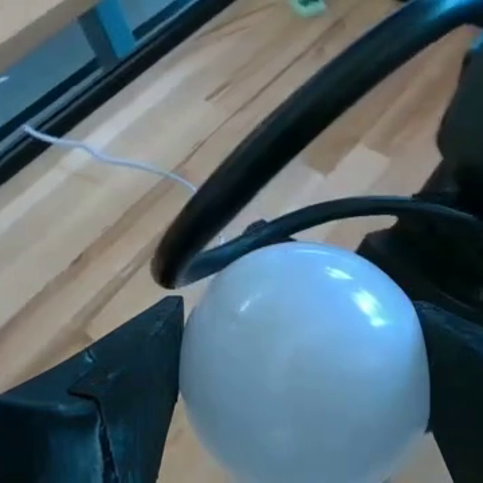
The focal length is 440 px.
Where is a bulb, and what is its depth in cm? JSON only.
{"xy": [303, 361], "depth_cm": 8.3}
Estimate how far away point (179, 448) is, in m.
0.31
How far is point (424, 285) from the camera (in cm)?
16.9
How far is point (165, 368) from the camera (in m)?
0.09
